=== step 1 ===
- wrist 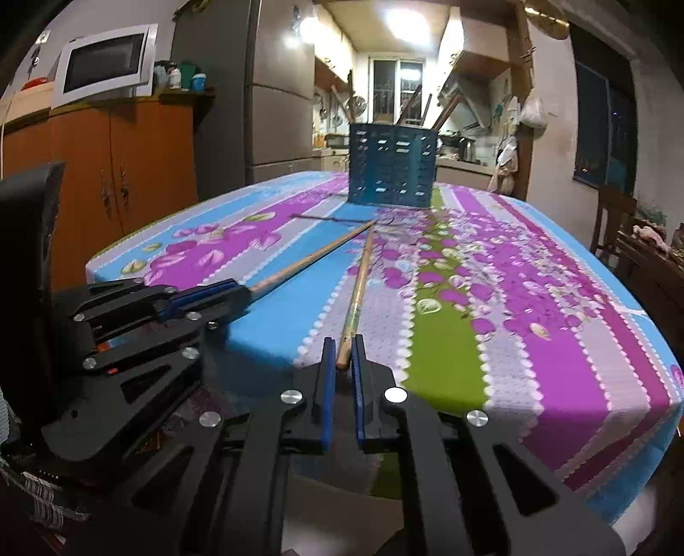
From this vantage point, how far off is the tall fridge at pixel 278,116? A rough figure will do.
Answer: 989 mm.
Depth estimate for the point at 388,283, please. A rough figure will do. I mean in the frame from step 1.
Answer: 211 mm.
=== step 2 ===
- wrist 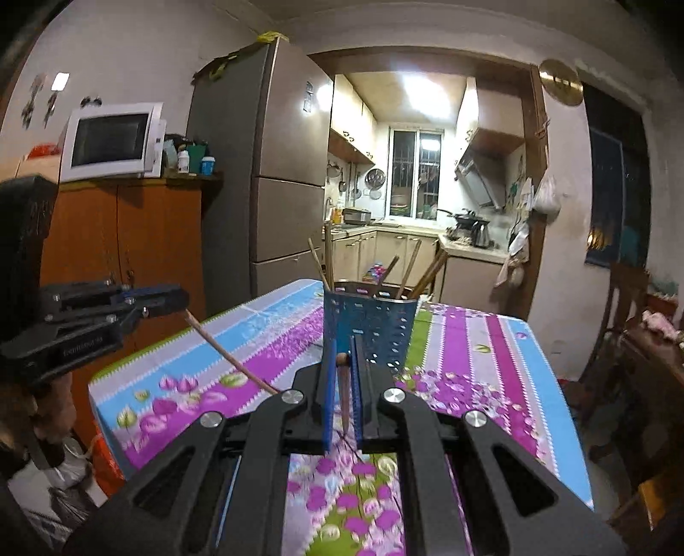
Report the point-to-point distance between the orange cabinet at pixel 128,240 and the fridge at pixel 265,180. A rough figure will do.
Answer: 595 mm.
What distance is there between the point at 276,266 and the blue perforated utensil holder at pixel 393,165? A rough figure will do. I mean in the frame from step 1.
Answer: 278 mm.
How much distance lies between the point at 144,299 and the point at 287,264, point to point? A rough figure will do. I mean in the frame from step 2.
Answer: 1117 mm.
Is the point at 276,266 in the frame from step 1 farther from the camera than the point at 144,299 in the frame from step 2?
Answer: Yes.
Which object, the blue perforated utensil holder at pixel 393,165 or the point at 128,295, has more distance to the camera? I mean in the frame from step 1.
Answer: The blue perforated utensil holder at pixel 393,165.
